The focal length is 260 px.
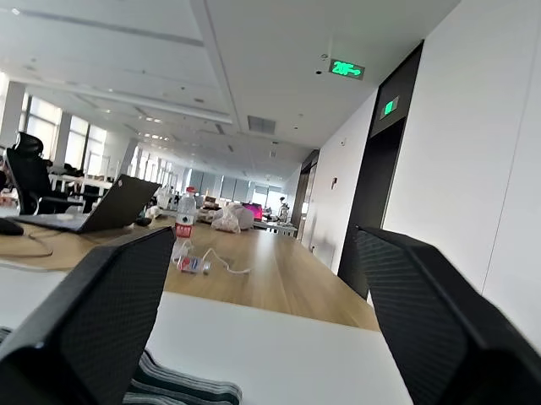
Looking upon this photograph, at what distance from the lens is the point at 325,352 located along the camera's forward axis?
39.3 centimetres

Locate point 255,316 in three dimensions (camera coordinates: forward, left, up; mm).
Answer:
(464, 23, -177)

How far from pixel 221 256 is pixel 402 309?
2.721 ft

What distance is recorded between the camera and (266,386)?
11.72 inches

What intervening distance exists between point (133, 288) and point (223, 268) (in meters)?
0.686

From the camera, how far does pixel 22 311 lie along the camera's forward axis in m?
0.344

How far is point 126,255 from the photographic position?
69mm

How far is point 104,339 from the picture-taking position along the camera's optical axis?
0.061 meters

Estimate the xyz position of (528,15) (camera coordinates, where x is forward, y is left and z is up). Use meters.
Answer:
(1.210, -1.296, 1.015)

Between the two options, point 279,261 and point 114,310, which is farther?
point 279,261

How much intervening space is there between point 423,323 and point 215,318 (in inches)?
16.22

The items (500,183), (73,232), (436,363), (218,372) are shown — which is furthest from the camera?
(500,183)

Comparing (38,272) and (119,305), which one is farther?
(38,272)

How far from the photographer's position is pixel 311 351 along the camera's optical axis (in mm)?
388

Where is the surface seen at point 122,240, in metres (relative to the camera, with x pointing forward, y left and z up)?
(0.074, 0.042, -0.006)

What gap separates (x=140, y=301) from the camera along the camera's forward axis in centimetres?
7.7

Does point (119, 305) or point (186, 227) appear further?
point (186, 227)

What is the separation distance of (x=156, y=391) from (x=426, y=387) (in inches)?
11.17

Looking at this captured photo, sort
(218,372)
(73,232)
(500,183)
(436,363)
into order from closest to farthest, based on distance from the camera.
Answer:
(436,363)
(218,372)
(73,232)
(500,183)

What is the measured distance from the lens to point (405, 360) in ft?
0.230

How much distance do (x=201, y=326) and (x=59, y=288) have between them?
0.377 metres

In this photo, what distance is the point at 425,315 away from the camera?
6.2 centimetres

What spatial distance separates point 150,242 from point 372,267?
7.4 cm
